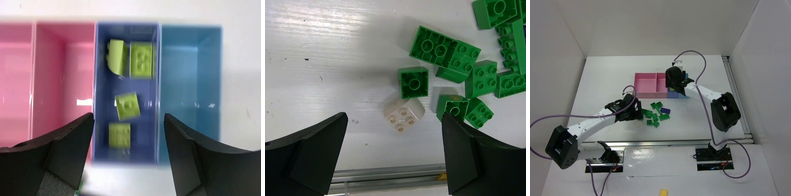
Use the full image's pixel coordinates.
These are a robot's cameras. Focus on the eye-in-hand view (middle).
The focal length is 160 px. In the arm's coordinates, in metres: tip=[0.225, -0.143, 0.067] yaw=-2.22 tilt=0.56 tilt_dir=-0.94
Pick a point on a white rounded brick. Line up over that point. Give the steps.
White rounded brick: at (403, 115)
Spot straight below the gripper: (383, 96)
Gap right in the picture ≈ 0.023 m
Gap up in the picture ≈ -0.017 m
Picture right, in the arm's axes = (cos(yaw), sin(yaw)) = (cos(-2.22), sin(-2.22)) = (-0.605, -0.797)
Picture up, in the arm's axes = (-sin(yaw), cos(yaw)) = (0.797, -0.605)
Move = gap right * picture right + gap up * picture up = 0.023 * (-0.605, -0.797) + (-0.017) * (0.797, -0.605) = (-0.027, -0.008) m
Target = tip + move = (0.225, -0.143) + (-0.027, -0.008) = (0.198, -0.151) m
Length of the move = sqrt((-0.027)^2 + (-0.008)^2) = 0.028 m
Lined up to begin with (within 0.02 m)? 0.028 >= 0.02, so no
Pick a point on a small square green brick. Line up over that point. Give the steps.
Small square green brick: at (413, 83)
Spot straight below the gripper: (383, 96)
Gap right in the picture ≈ 0.035 m
Gap up in the picture ≈ 0.020 m
Picture right, in the arm's axes = (cos(yaw), sin(yaw)) = (cos(-2.22), sin(-2.22)) = (-0.605, -0.797)
Picture up, in the arm's axes = (-sin(yaw), cos(yaw)) = (0.797, -0.605)
Move = gap right * picture right + gap up * picture up = 0.035 * (-0.605, -0.797) + 0.020 * (0.797, -0.605) = (-0.005, -0.040) m
Target = tip + move = (0.225, -0.143) + (-0.005, -0.040) = (0.220, -0.183) m
Length of the move = sqrt((-0.005)^2 + (-0.040)^2) = 0.040 m
Lined up to begin with (within 0.02 m)? 0.040 >= 0.02, so no
